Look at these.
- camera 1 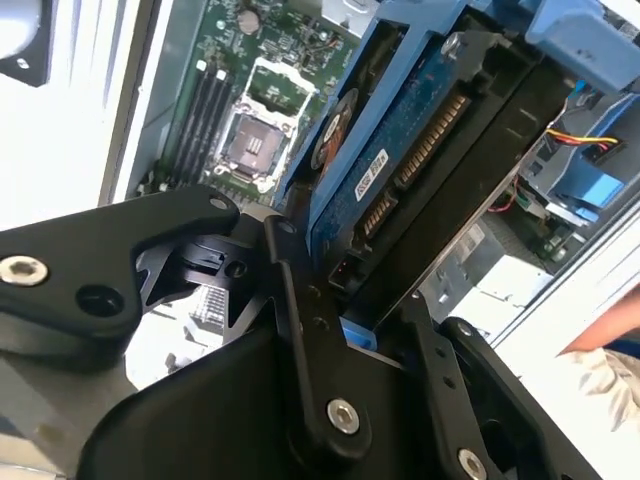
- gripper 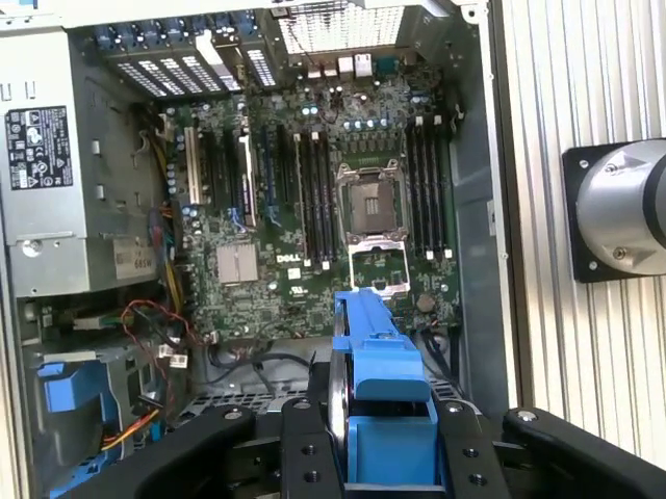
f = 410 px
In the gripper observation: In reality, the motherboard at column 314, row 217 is 309 mm wide.
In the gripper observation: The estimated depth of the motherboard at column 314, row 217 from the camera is 469 mm.
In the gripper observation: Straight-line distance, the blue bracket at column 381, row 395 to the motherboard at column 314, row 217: 375 mm.
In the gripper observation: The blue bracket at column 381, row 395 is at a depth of 104 mm.
